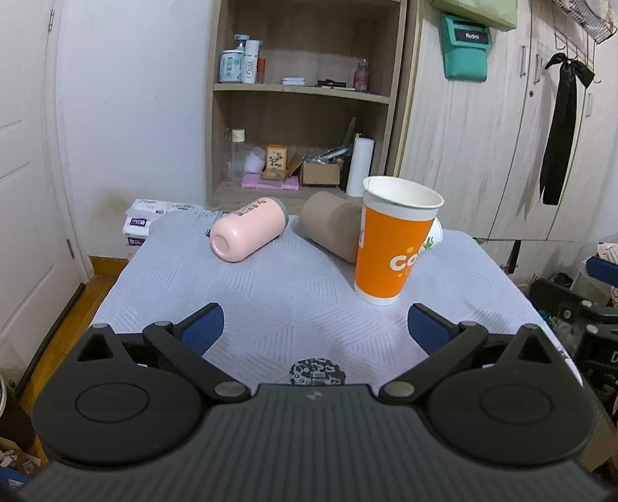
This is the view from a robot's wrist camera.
how far away is the spot at (313, 381) from the spot at (82, 155)
Answer in mm. Leave out the unit. 1369
What's nearer the camera in this picture, the spot at (220, 264) or the spot at (201, 159)? spot at (220, 264)
Range to the spot at (313, 381), in mm? Leave out the unit. 229
Any idea how far the spot at (201, 159) is from the spot at (404, 362), in mm? Leave out the unit. 1054
